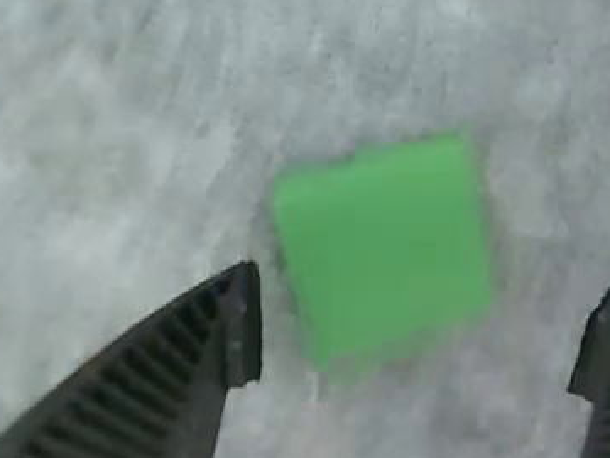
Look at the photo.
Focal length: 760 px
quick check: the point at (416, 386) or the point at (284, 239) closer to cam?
The point at (284, 239)
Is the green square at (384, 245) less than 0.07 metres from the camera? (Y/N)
N
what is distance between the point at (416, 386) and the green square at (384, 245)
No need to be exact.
0.04 metres
